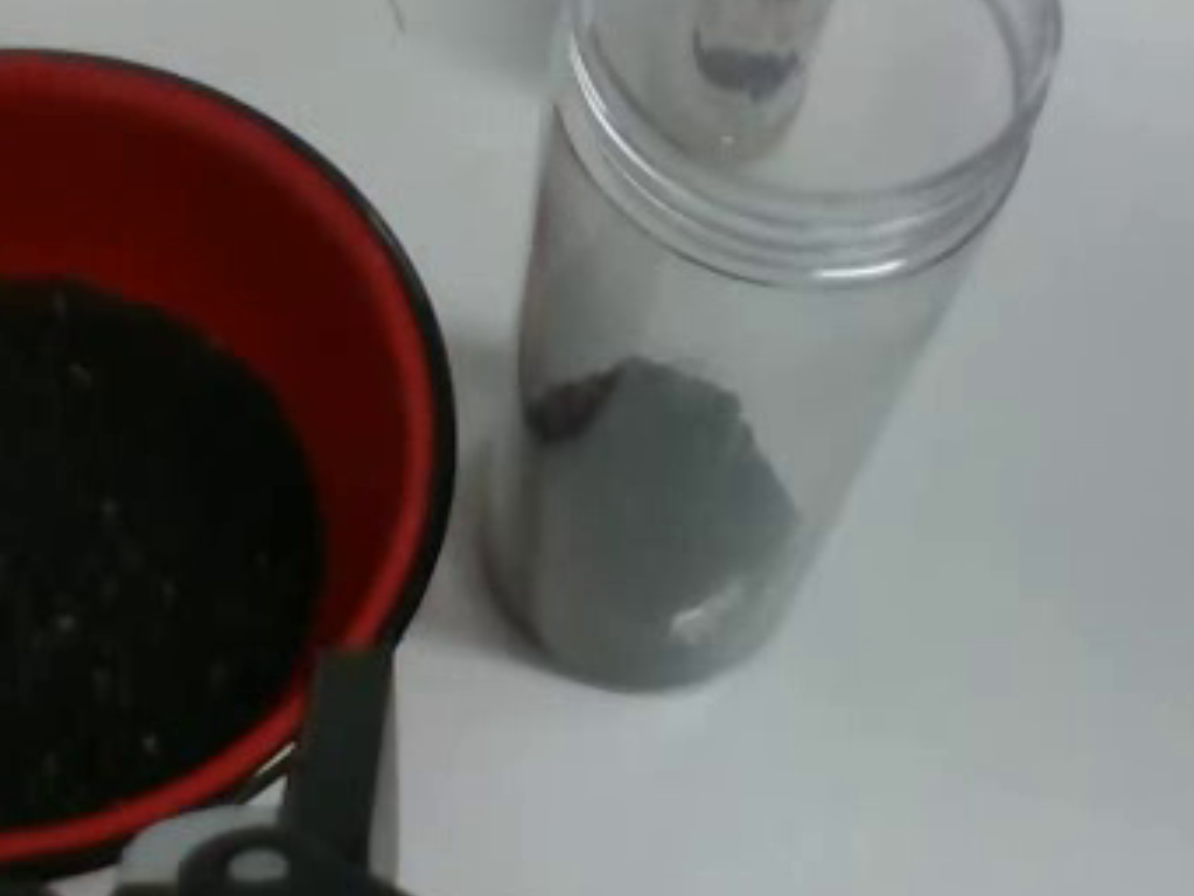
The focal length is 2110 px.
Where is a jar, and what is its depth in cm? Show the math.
Pixel: (730, 313)
Opposite edges: (539, 181), (941, 315)
Apparent size = sqrt((941 - 539)^2 + (315 - 181)^2) = 424 px
Real size: about 5.8 cm
Depth = focal length * real size / apparent size = 2110 * 5.8 / 424 = 28.9 cm
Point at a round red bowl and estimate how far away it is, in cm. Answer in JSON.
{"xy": [5, 162], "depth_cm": 40.1}
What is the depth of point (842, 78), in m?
0.258
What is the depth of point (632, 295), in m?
0.283
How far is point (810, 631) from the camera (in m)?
0.417
